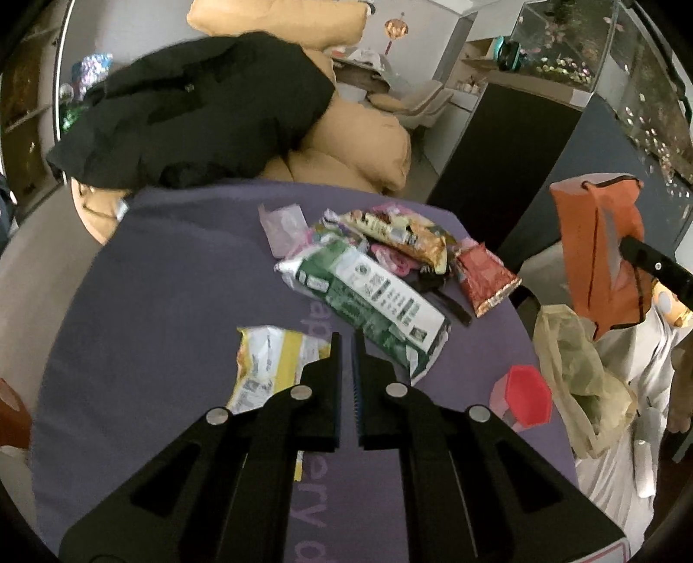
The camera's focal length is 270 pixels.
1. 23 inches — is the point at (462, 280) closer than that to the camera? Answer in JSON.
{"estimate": true}
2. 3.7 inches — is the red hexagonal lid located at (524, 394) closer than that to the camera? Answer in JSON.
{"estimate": false}
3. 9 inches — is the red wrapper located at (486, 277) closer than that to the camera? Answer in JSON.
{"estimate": false}
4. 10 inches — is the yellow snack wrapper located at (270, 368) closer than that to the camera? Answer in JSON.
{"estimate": true}
